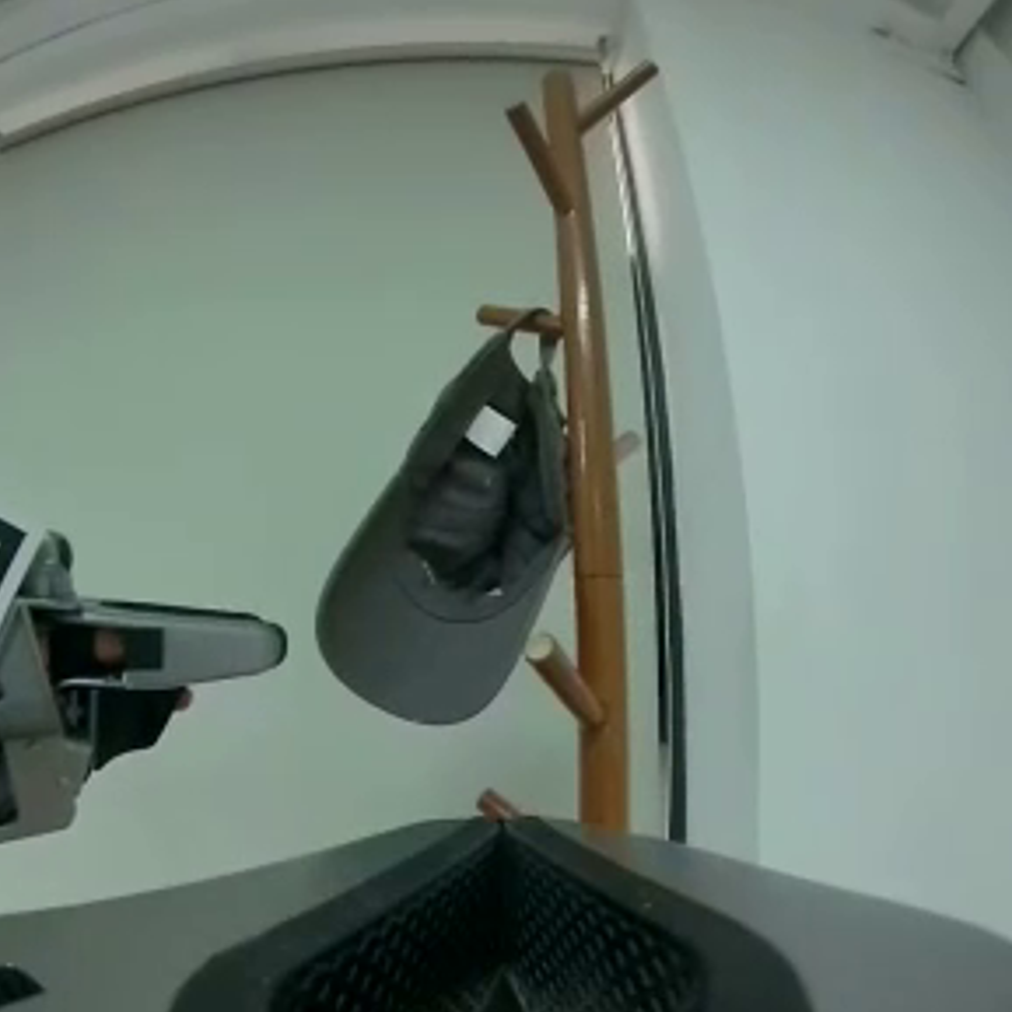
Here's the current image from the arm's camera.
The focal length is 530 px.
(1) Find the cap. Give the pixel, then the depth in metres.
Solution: 449,579, 0.354 m
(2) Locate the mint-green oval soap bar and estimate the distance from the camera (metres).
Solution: I can't tell, because I don't see any mint-green oval soap bar.
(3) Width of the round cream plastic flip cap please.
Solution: I'd need a view that shows the round cream plastic flip cap, and this one doesn't.
